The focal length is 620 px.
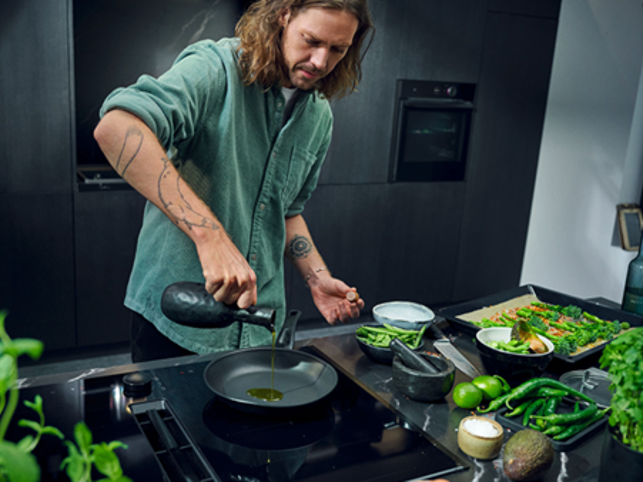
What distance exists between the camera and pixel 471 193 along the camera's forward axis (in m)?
4.17

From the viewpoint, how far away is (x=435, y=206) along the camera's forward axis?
4.05m

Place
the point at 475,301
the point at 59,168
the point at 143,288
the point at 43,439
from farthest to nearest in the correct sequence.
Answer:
1. the point at 59,168
2. the point at 475,301
3. the point at 143,288
4. the point at 43,439

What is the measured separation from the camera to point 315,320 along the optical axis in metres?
3.91

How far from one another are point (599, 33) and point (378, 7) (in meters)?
1.54

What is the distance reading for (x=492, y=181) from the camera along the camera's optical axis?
4.23 meters

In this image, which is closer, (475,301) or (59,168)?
(475,301)

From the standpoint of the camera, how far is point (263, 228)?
1621 millimetres

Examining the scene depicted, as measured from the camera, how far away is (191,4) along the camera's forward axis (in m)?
3.45

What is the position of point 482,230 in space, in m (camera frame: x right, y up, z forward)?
(1.10, 0.07, 4.30)

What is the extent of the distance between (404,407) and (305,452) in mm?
293

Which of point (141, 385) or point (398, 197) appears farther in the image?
point (398, 197)

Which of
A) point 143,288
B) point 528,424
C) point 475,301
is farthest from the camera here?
point 475,301

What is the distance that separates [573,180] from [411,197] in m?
1.18

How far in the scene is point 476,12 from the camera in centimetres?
383

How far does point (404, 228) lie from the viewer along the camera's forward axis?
3.97 metres

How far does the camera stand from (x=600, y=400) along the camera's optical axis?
1.33m

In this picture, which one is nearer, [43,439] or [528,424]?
[43,439]

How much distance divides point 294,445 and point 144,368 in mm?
426

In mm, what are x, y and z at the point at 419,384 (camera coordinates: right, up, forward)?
(200, -292, 1272)

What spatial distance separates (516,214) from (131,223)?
8.80 feet

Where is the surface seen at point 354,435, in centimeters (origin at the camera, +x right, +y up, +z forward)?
(6, -35, 112)

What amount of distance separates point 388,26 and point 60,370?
8.52 feet
